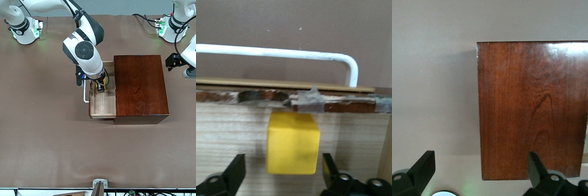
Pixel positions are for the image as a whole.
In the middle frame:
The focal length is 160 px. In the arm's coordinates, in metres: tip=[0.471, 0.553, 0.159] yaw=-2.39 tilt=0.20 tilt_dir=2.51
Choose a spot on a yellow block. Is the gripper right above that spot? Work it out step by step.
Yellow block: at (293, 143)
Spot straight below the gripper: (284, 158)
Error right in the image: about 0.008 m
Error up in the image: about 0.026 m
Image right, in the arm's axes = (cos(yaw), sin(yaw)) = (cos(-2.39), sin(-2.39)) = (-0.731, -0.683)
Image up, in the arm's axes = (-sin(yaw), cos(yaw)) = (0.683, -0.731)
Move = error right * image right + error up * image up = 0.008 * (-0.731, -0.683) + 0.026 * (0.683, -0.731) = (0.012, -0.024) m
Goal = tip + move = (0.471, 0.553) + (0.012, -0.024) = (0.483, 0.529) m
Length of the move = sqrt(0.012^2 + (-0.024)^2) = 0.027 m
Lined up (within 0.02 m)? 0.027 >= 0.02, so no
